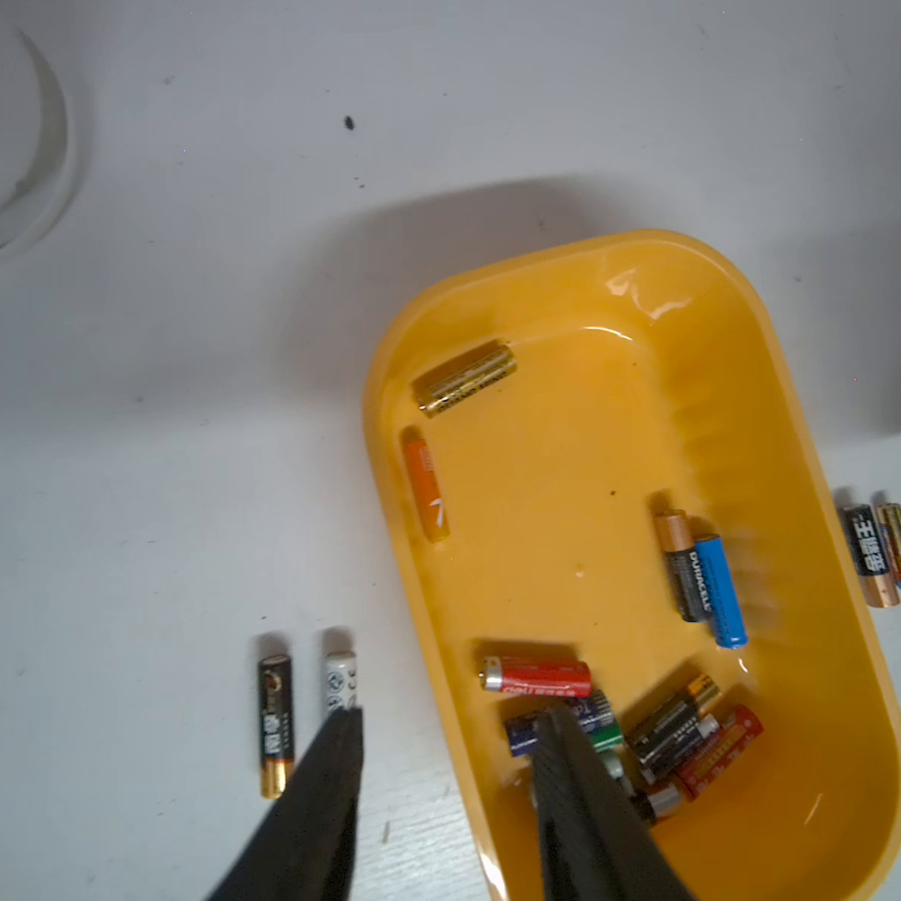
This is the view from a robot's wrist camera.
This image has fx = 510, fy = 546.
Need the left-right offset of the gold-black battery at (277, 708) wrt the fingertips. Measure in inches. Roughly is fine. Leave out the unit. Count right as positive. -3
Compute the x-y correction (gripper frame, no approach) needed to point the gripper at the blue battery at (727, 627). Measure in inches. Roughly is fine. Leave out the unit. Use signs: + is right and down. (5, 4)
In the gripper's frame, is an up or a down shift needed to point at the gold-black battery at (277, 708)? down
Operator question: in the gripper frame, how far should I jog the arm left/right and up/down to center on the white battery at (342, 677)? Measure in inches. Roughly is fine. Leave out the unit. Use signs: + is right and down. (-2, 4)
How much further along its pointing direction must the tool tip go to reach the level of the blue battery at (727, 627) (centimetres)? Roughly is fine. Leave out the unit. 11
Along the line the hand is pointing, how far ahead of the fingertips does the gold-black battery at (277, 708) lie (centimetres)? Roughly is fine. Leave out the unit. 8
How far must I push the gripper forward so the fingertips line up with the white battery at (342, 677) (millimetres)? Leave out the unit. 85
